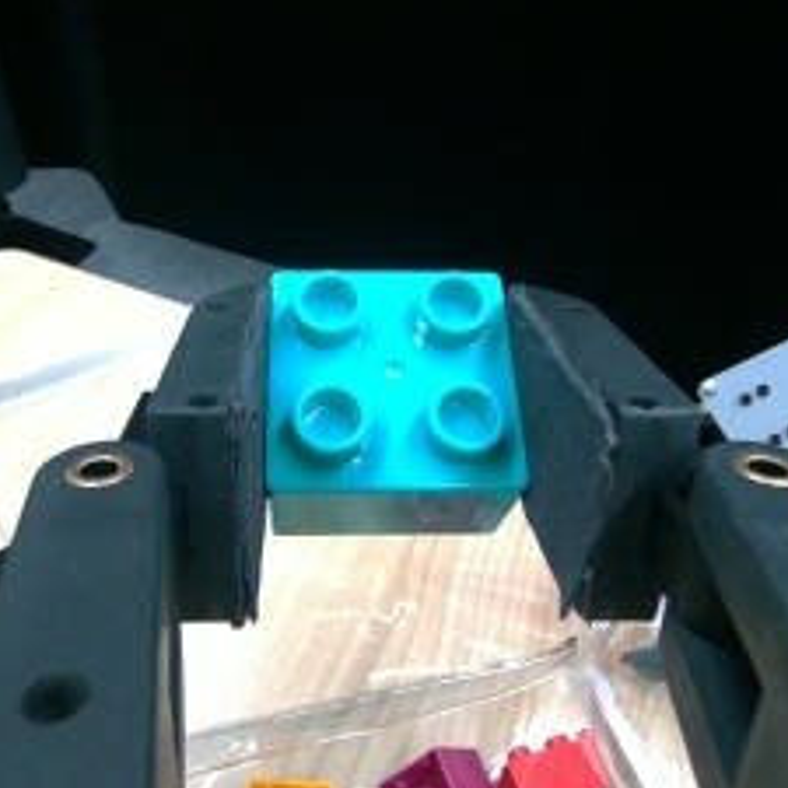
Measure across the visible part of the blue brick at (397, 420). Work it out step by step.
Physical span ≈ 4.1 cm
Endpoints: (397, 274), (397, 530)
Span in the image = 530 − 274 = 256 px
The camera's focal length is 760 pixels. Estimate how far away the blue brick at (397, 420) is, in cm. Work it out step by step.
Depth = focal length × physical span / span in the image = 760 × 4.1 / 256 = 12.2 cm
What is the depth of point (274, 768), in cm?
30.4
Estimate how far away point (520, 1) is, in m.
0.89
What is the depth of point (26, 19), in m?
1.32
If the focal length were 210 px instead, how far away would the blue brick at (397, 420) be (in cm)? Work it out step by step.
Depth = focal length × physical span / span in the image = 210 × 4.1 / 256 = 3.4 cm
